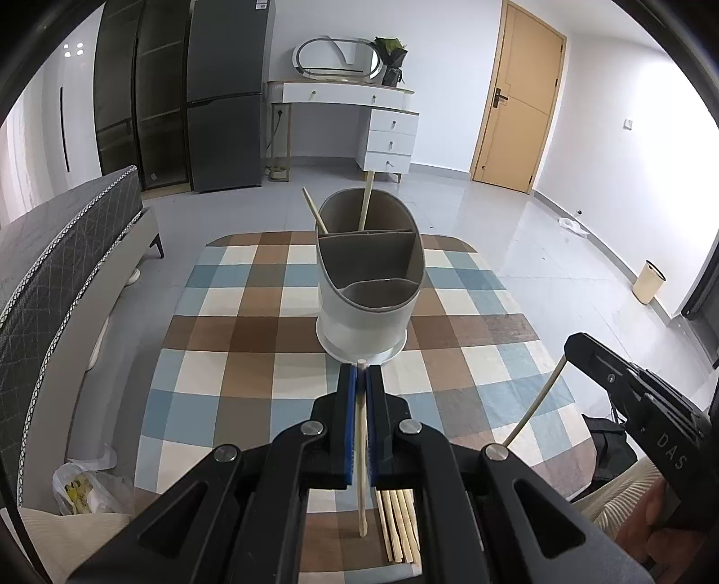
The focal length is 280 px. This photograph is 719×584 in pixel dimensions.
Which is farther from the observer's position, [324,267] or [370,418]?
[324,267]

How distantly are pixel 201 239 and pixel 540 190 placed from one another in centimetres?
329.5

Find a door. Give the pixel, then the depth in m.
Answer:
(521, 108), 1.859 m

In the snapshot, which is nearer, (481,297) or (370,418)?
(370,418)

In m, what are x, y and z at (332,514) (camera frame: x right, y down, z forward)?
(-0.024, 0.191, 0.202)

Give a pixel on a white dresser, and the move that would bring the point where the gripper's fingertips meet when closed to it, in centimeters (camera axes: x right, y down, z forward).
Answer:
[365, 122], offset (4.8, -130.0, 147.3)

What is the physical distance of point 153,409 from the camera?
0.797ft

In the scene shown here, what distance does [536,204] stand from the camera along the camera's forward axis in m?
2.33

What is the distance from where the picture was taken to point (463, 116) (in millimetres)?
1928

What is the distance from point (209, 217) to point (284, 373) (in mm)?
1324

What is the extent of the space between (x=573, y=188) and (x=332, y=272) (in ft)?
10.04

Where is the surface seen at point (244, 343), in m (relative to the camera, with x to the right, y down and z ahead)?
(-0.147, 0.048, 0.334)

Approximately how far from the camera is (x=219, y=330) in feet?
1.12

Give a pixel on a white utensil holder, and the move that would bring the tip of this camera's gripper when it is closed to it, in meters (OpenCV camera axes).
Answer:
(366,288), offset (0.008, -0.053, 0.139)

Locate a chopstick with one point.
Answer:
(361, 458)

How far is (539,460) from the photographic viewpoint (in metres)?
0.24

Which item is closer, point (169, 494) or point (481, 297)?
point (169, 494)

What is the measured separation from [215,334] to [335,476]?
331mm

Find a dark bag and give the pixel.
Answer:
(607, 454)

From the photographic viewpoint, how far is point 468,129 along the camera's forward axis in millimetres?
2029

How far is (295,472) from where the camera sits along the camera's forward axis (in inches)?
2.27

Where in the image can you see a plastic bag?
(88, 485)

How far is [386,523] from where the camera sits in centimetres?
19.8
